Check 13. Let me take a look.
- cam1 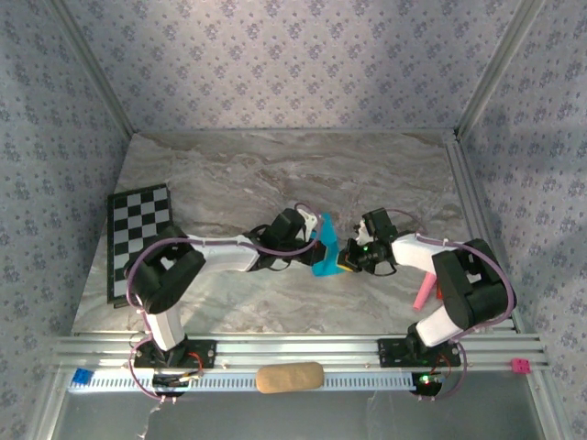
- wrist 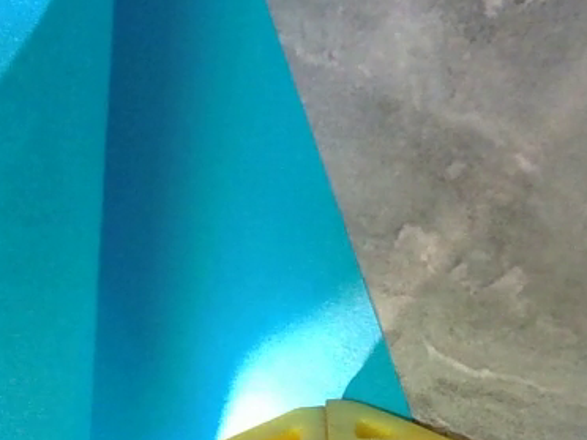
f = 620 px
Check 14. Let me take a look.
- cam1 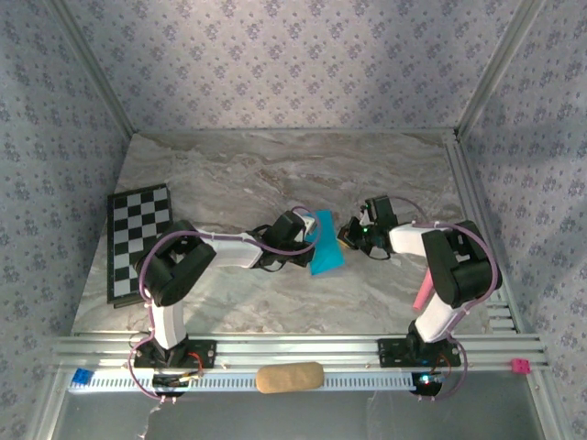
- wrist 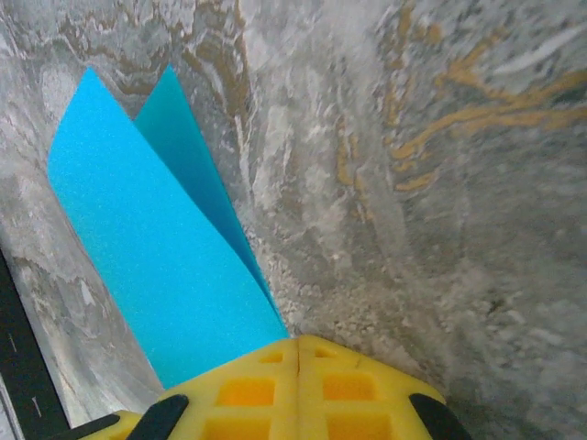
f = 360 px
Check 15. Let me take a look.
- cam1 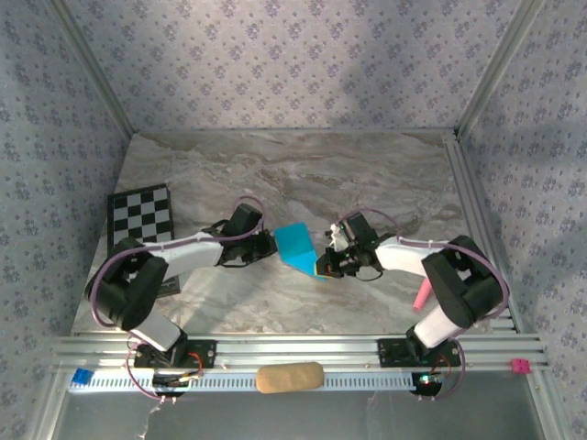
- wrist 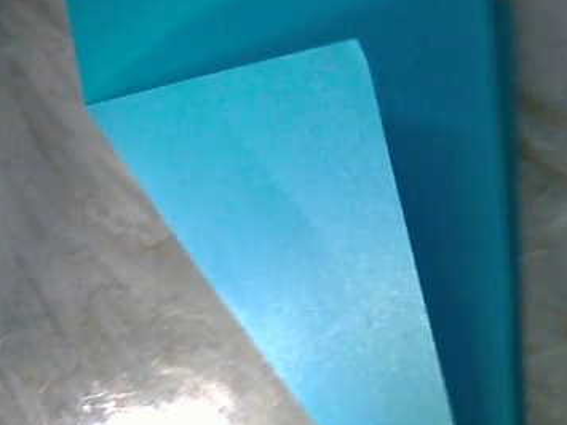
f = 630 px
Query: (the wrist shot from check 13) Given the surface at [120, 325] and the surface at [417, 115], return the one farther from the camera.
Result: surface at [120, 325]
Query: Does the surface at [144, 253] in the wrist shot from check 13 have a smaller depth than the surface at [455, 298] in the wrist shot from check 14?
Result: no
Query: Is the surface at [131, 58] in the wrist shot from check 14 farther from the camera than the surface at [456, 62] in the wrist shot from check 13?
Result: yes
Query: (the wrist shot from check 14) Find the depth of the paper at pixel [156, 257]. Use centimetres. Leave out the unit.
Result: 14.1
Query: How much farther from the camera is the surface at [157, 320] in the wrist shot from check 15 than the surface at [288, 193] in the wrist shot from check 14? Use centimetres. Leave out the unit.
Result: 7.2
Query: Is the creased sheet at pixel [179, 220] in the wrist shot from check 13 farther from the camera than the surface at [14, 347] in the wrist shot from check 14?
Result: no
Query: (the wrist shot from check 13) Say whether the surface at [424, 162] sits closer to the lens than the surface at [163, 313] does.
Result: yes
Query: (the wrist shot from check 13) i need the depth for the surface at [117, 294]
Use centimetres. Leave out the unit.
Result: 11.5
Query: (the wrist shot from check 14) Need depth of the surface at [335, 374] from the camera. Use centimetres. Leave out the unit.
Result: 7.1
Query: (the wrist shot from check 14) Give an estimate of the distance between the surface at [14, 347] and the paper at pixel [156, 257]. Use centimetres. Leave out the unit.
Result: 41.4
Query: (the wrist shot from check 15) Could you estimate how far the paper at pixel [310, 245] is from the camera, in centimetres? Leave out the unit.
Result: 8.9
